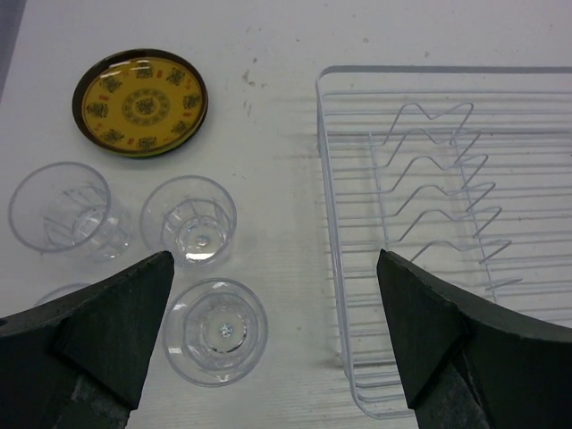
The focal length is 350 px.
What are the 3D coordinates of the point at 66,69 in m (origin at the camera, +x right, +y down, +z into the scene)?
(-0.288, -0.189, 0.440)

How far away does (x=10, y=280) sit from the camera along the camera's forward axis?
357mm

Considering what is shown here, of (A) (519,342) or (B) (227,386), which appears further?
(B) (227,386)

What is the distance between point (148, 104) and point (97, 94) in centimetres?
6.1

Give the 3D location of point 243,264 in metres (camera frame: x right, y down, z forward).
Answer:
(-0.053, 0.051, 0.383)

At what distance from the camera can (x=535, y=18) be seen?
538mm

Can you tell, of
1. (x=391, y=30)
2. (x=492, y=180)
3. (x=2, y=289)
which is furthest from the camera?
(x=391, y=30)

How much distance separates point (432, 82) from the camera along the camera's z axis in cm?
48.2

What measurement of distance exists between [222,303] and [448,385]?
30.4 cm

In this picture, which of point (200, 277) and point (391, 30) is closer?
point (200, 277)

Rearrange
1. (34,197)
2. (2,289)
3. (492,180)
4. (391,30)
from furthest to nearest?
1. (391,30)
2. (492,180)
3. (2,289)
4. (34,197)

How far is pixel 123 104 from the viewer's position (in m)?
0.415

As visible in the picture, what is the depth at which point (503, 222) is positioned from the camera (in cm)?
42.4

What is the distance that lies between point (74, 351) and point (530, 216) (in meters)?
0.494

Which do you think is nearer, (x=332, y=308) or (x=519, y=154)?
(x=332, y=308)

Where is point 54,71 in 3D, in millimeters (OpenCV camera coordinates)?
(-301, -186, 438)

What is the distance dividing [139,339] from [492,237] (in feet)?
1.381

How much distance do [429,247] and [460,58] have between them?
293 millimetres

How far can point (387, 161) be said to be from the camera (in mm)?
437

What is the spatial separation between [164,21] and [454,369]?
1.782ft

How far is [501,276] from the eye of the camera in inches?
15.86

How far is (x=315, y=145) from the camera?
43.6 cm

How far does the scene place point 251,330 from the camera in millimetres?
361
